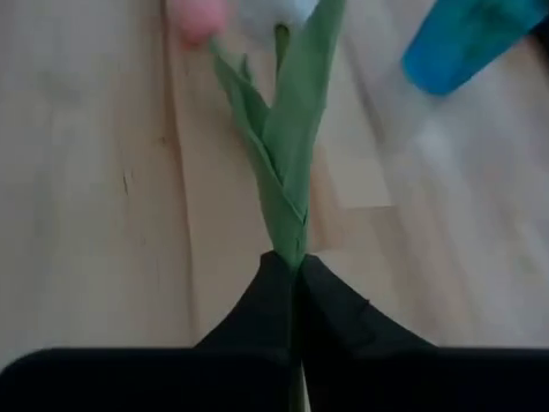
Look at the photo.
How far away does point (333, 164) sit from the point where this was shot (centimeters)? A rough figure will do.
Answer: Approximately 25 cm.
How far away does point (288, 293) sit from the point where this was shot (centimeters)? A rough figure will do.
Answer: Approximately 8 cm.
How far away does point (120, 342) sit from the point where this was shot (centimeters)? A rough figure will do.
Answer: Approximately 16 cm.
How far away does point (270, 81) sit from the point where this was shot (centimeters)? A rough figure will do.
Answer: Approximately 26 cm.
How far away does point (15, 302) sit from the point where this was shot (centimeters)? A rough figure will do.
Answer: Approximately 15 cm.
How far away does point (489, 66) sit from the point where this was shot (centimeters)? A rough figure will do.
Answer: Approximately 36 cm.
